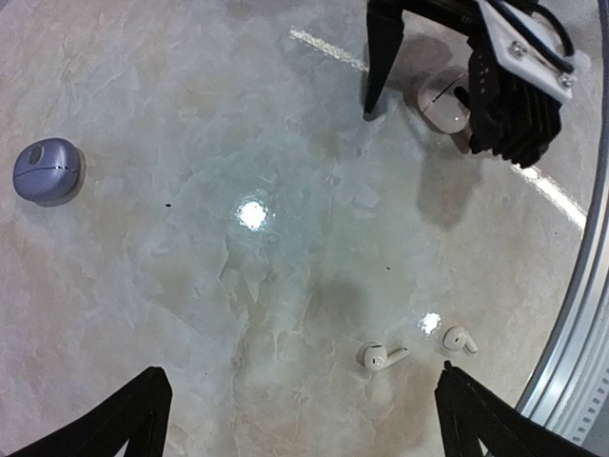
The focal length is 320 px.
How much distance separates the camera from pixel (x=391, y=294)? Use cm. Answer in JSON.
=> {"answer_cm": 20.9}
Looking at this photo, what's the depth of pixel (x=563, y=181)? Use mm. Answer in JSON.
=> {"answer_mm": 225}
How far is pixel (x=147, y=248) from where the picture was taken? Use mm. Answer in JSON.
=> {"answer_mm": 206}
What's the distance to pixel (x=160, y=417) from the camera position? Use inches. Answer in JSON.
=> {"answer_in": 3.4}
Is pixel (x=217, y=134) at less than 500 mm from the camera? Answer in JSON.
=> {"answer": true}
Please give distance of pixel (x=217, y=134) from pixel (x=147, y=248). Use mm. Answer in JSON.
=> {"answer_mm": 92}
